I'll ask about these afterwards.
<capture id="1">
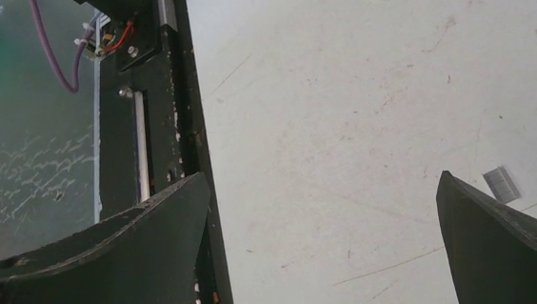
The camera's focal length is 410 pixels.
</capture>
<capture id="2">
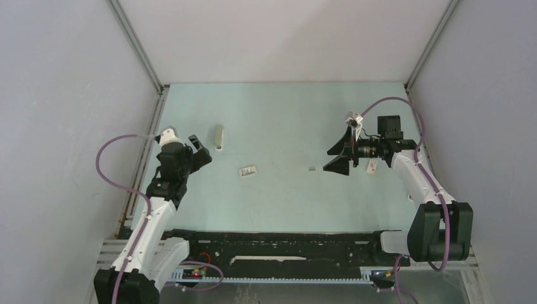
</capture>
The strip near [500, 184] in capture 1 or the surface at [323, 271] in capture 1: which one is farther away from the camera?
surface at [323, 271] in capture 1

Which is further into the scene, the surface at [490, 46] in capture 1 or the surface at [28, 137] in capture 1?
surface at [28, 137] in capture 1

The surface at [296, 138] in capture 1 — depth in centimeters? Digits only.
38.6

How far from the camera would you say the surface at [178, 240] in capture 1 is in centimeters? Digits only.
12.4

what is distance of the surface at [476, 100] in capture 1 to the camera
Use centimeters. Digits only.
30.4

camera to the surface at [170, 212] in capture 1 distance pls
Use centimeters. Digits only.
11.7

